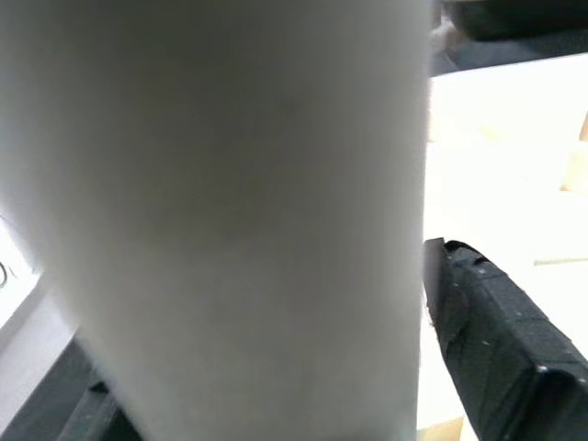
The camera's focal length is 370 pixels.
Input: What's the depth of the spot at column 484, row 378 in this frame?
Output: 6.8 centimeters.
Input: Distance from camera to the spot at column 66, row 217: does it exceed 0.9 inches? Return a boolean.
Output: true
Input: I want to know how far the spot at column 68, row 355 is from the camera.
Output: Maybe 6.4 centimeters.
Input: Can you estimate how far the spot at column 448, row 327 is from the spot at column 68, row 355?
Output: ~7.3 centimeters
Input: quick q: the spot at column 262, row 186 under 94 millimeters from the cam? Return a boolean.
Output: true
